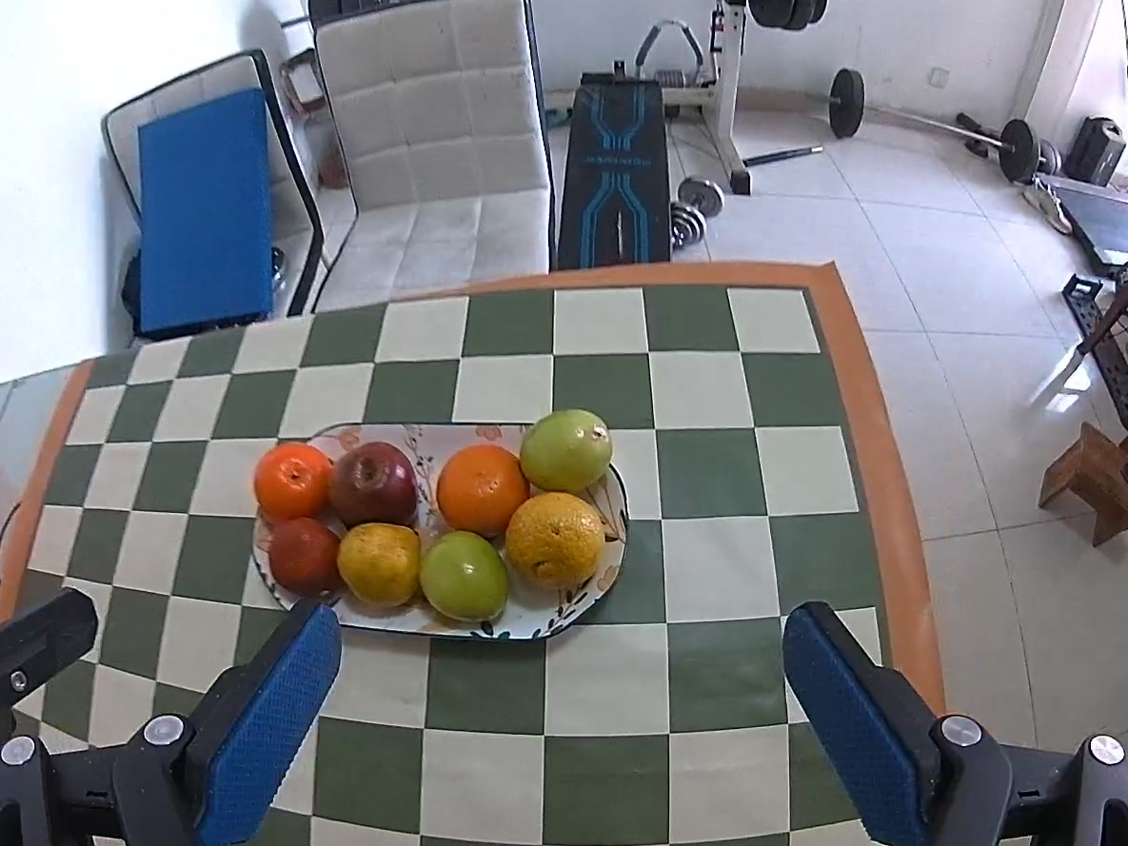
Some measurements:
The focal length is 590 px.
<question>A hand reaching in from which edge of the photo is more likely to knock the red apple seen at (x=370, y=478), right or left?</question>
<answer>Left.</answer>
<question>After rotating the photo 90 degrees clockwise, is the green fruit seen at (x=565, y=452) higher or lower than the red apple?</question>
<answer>Lower.</answer>
